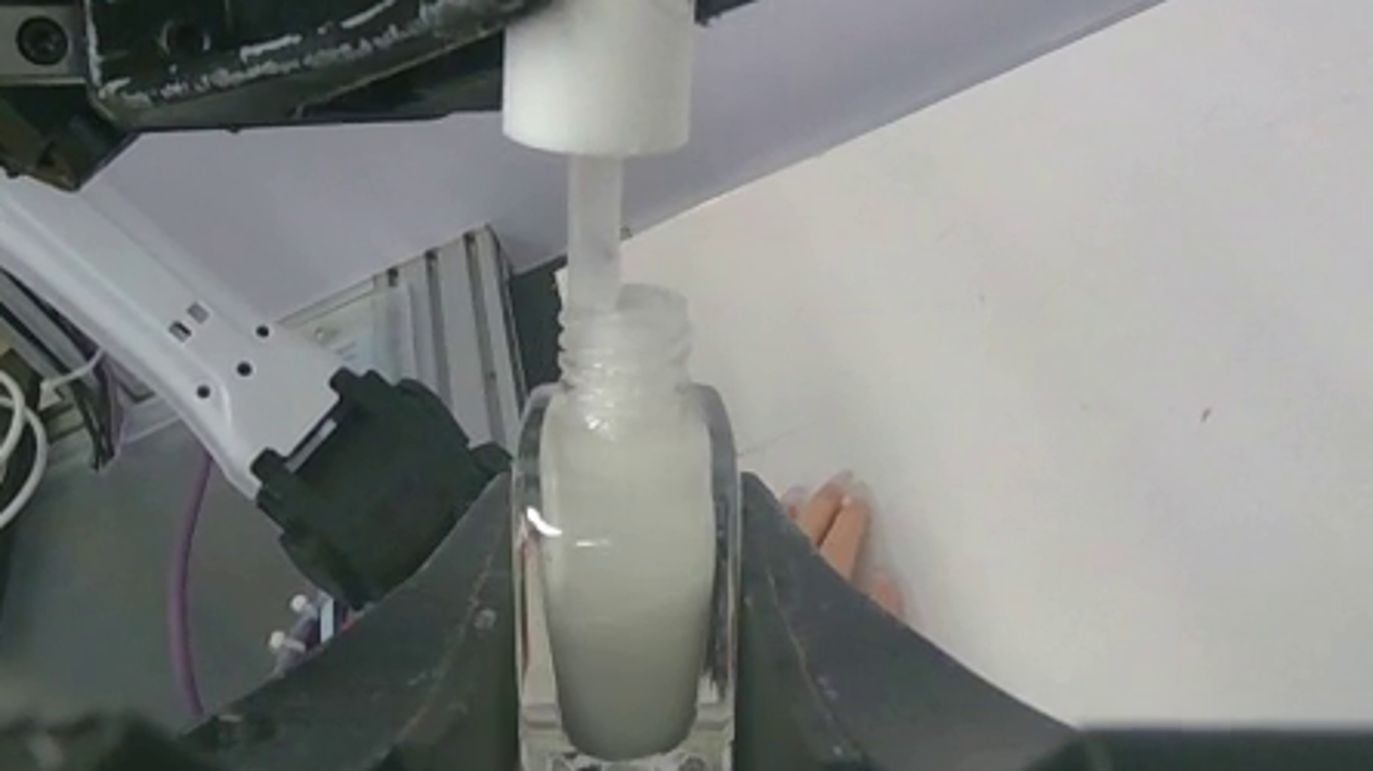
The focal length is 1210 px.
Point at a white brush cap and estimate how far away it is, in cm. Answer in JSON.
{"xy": [600, 66], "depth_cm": 9.8}
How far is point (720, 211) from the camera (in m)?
0.754
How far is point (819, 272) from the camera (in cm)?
68.0
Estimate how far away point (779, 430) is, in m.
0.610
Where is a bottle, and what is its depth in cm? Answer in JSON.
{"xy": [627, 485], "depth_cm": 11.0}
